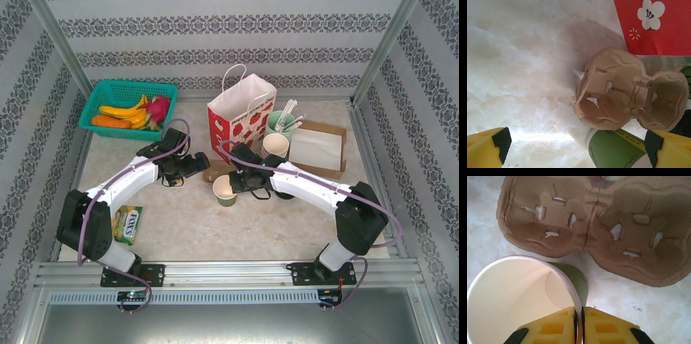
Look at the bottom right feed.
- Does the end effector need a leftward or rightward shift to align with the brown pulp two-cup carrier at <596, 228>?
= right
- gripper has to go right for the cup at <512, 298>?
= no
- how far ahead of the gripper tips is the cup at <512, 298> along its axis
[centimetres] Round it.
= 4
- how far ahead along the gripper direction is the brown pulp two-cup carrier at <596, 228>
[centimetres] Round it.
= 9
